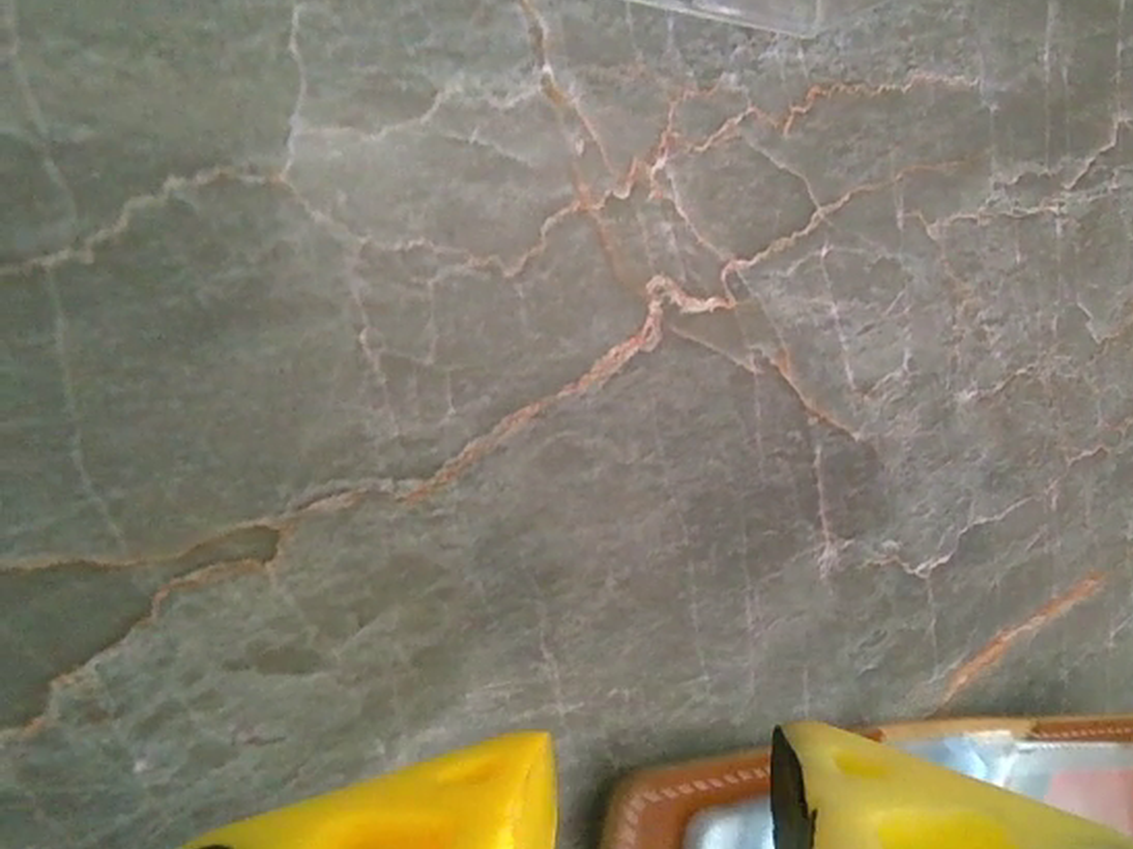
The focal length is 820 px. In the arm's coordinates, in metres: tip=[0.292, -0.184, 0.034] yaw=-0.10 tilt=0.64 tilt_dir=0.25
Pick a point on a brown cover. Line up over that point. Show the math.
Brown cover: pixel (651, 810)
Where the gripper would land: (568, 685)
Error right in the picture ≈ 0.009 m
Error up in the picture ≈ -0.020 m
Picture right, in the arm's axes = (cos(yaw), sin(yaw)) = (cos(-0.10), sin(-0.10)) = (0.995, -0.100)
Picture up, in the arm's axes = (-sin(yaw), cos(yaw)) = (0.100, 0.995)
Move = error right × picture right + error up × picture up = 0.009 × (0.995, -0.100) + (-0.020) × (0.100, 0.995) = (0.007, -0.021) m
Goal = tip + move = (0.292, -0.184) + (0.007, -0.021) = (0.299, -0.205) m
Distance to move = √(0.007² + (-0.021)²) = 0.022 m
Already lined up (within 0.02 m)? 0.022 ≥ 0.02, so no
